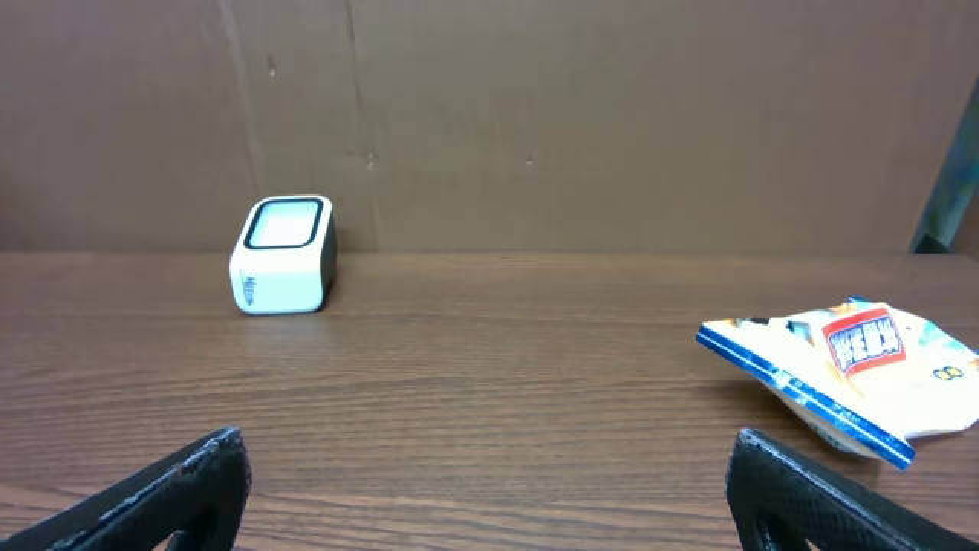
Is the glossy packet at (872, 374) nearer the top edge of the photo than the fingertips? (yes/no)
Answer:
Yes.
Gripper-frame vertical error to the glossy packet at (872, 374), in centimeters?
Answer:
14.3cm down.
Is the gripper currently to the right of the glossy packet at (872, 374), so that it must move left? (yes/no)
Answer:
No.
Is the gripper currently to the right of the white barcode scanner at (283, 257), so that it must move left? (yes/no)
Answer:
Yes.
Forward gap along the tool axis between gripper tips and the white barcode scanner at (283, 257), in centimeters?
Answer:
38.1cm.
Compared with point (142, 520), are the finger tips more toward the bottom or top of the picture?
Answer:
Top.
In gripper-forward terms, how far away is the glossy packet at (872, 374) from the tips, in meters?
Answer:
0.224m.
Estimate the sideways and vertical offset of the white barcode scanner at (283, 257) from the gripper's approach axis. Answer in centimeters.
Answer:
20.3cm left, then 11.9cm down.
